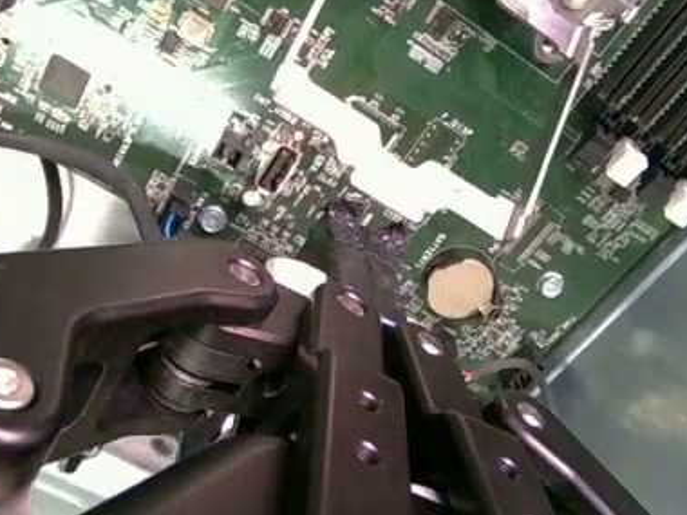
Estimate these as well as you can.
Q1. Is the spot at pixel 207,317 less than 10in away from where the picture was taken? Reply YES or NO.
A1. YES

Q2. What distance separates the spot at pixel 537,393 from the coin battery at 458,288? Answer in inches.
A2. 1.7in

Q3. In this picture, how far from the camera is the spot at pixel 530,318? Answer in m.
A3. 0.223m

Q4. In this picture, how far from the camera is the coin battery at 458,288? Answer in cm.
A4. 21.0cm

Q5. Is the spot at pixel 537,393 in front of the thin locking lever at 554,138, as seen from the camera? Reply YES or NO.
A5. NO

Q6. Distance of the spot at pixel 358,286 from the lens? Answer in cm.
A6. 13.6cm

